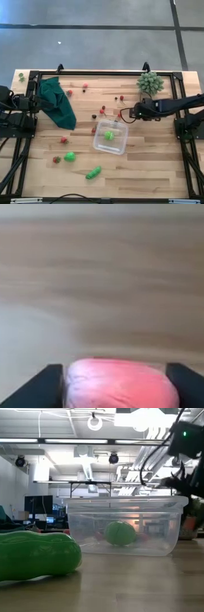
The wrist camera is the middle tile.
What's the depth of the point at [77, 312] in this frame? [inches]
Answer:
5.7 inches
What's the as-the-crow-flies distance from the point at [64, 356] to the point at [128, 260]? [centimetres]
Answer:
4.4 centimetres
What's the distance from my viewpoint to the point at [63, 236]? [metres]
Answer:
0.145 metres
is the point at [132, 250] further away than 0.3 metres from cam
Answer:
no
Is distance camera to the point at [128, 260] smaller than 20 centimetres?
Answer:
yes
